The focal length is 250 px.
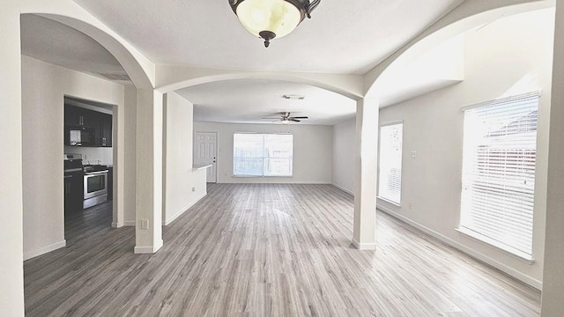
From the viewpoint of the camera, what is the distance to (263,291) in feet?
8.12

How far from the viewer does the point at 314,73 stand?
11.5 feet

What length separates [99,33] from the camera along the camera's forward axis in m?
2.27

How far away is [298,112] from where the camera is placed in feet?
23.1

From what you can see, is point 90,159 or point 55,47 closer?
point 55,47

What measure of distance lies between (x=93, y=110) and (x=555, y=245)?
7417 millimetres

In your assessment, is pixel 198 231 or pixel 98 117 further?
pixel 98 117

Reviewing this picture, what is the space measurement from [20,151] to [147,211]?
205 centimetres

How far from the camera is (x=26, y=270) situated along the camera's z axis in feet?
9.20

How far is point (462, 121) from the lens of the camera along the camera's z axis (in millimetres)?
3645

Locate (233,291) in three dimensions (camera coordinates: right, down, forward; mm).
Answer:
(-480, 1312, 2455)

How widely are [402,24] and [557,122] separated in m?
1.38

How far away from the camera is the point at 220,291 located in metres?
2.45

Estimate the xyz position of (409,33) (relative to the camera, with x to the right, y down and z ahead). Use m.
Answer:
(1.19, -1.18, 2.34)

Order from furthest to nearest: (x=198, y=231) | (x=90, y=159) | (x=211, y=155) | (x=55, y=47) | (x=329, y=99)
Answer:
(x=211, y=155)
(x=90, y=159)
(x=329, y=99)
(x=198, y=231)
(x=55, y=47)

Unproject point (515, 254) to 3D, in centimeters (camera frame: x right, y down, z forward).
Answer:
(262, 107, 280)

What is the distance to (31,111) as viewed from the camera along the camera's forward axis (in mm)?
3105

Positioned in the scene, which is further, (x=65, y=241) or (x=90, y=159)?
(x=90, y=159)

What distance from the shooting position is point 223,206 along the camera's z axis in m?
6.09

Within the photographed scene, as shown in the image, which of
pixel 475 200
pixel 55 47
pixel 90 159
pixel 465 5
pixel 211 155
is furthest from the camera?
pixel 211 155

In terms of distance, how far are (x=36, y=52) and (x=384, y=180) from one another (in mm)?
6437

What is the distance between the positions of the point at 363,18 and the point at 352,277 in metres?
2.59

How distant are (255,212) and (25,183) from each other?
3.67 m
